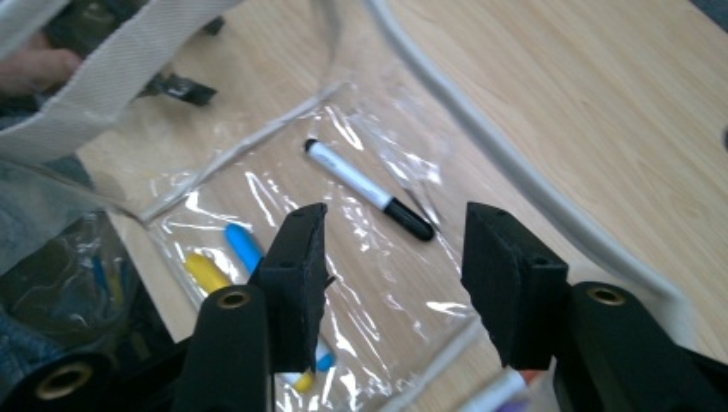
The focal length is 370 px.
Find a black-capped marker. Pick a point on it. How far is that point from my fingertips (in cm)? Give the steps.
Where the fingertips would meet: pixel (392, 227), depth: about 11.2 cm
Black-capped marker: pixel (368, 187), depth: about 30.9 cm
Ahead = object depth - fingertip depth = 30.9 - 11.2 = 19.7 cm
Right of the fingertips: about -0.5 cm
Down from the fingertips: about -2.1 cm
Straight-line distance = sqrt(ahead^2 + right^2 + down^2) = sqrt(19.7^2 + (-0.5)^2 + (-2.1)^2) = 19.8 cm
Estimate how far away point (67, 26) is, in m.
0.257
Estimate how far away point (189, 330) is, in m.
0.284
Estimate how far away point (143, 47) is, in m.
0.183
